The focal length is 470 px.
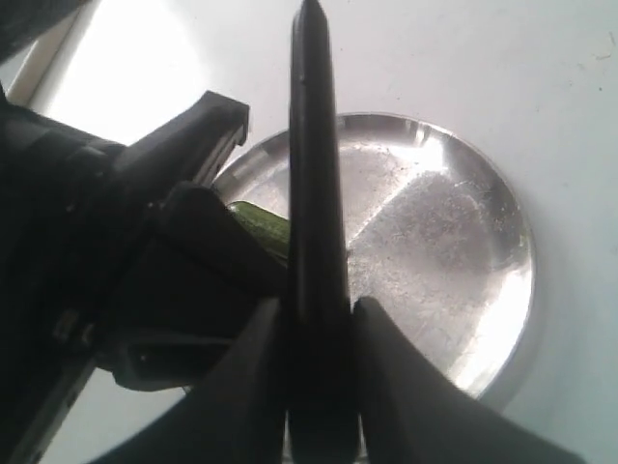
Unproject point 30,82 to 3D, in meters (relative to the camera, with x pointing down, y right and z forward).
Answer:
(-0.161, -0.347, 0.600)

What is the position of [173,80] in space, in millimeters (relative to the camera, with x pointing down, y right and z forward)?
(-147, -152, 540)

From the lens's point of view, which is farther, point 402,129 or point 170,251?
point 402,129

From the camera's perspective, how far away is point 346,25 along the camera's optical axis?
522 millimetres

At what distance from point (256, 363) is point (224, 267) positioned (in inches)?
2.33

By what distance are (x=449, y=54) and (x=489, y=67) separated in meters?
0.042

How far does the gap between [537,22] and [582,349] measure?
0.307 metres

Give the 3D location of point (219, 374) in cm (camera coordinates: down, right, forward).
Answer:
(2.8, -1.5, 8.1)

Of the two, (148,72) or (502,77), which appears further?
(148,72)

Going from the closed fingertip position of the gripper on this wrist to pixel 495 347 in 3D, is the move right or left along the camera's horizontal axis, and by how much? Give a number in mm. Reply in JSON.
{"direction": "right", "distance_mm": 103}

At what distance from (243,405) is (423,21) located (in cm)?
49.1

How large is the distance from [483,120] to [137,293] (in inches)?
13.34

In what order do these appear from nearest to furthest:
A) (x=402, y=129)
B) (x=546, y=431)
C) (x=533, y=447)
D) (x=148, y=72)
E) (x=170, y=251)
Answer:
(x=533, y=447)
(x=170, y=251)
(x=546, y=431)
(x=402, y=129)
(x=148, y=72)

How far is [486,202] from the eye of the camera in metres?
0.325

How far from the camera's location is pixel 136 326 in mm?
127

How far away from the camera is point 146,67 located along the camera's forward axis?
0.570 metres

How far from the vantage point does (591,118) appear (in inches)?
14.38

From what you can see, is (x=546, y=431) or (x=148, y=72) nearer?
(x=546, y=431)

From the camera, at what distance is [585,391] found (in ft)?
0.865

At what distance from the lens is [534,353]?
282 millimetres

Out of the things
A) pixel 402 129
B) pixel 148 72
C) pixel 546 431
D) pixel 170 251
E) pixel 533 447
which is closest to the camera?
pixel 533 447

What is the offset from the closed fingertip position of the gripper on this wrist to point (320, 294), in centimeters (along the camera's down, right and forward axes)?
(-1.5, 0.1, -1.2)

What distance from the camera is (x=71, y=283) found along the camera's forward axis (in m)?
0.124

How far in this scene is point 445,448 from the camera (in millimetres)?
57

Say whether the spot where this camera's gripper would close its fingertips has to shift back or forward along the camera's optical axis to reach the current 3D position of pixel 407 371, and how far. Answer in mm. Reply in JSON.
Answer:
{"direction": "back", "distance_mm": 41}

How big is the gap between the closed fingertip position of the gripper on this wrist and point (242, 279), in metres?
0.032
